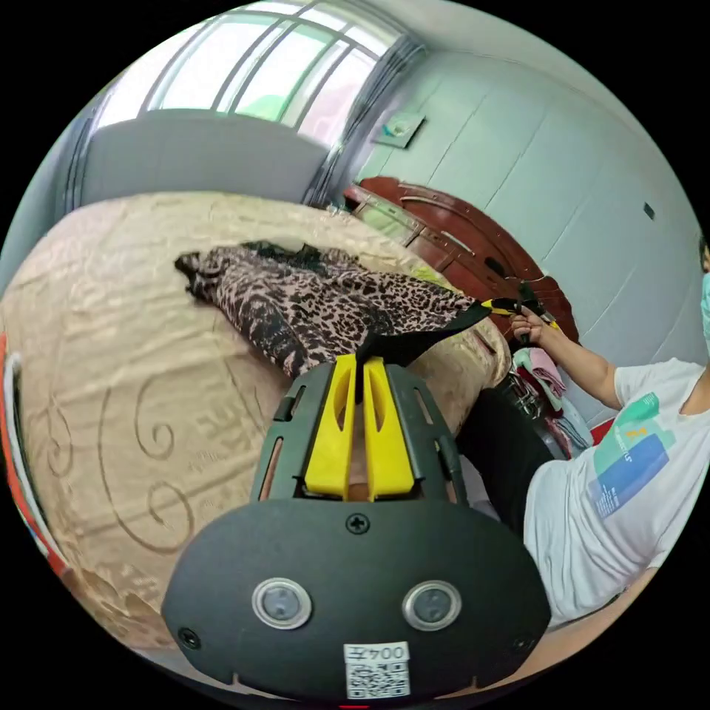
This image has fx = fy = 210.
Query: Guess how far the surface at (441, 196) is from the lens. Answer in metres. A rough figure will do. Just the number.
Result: 1.53
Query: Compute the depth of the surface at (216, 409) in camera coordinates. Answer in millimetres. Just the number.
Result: 277
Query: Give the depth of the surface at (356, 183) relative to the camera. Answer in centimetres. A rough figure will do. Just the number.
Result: 211
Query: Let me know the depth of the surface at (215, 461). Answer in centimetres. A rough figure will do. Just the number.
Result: 23
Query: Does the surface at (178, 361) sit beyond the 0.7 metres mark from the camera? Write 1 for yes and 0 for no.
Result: 0
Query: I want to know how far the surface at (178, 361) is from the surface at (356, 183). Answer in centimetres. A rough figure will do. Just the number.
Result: 294
